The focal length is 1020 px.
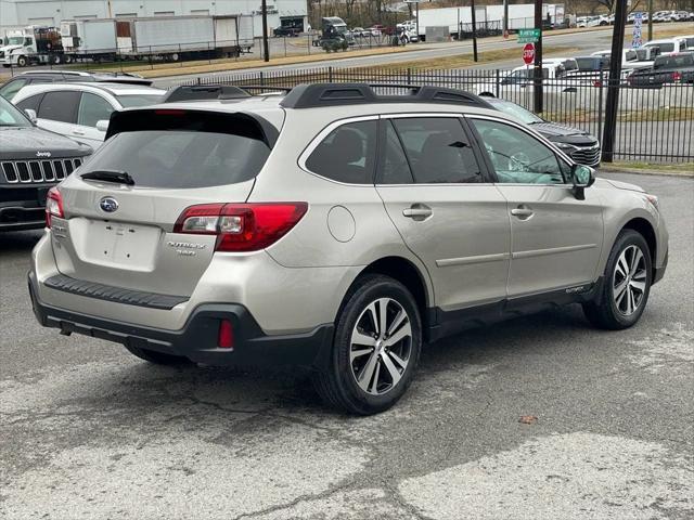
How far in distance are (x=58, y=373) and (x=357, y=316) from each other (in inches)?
86.1

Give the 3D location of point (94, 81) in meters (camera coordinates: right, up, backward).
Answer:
(-3.85, 2.72, -15.59)

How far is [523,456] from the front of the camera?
488 centimetres

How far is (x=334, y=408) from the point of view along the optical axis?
5453 mm

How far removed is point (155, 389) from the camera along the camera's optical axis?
5.96 m

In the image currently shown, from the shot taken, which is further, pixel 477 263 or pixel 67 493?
pixel 477 263

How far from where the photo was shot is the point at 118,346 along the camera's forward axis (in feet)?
22.8

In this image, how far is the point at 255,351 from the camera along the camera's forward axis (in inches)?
192

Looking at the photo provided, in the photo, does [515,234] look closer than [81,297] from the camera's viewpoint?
No

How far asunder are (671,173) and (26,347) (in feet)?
46.1

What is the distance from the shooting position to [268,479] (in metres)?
4.58

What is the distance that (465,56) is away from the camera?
2435 inches

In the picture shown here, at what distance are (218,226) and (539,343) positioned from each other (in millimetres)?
3023

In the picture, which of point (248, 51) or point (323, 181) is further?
point (248, 51)

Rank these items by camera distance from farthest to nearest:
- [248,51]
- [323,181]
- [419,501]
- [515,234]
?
[248,51] > [515,234] > [323,181] > [419,501]

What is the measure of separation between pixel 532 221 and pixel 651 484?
2196 mm

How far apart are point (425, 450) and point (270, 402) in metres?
1.08

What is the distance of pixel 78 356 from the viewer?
6684 millimetres

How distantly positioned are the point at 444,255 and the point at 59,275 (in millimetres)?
2113

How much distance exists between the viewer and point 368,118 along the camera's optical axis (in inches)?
221

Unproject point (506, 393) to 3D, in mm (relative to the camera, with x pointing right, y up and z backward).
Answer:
(917, -768, -5863)

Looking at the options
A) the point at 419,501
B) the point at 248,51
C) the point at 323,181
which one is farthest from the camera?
the point at 248,51

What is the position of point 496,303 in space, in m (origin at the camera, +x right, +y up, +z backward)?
(0.90, -0.26, -6.16)
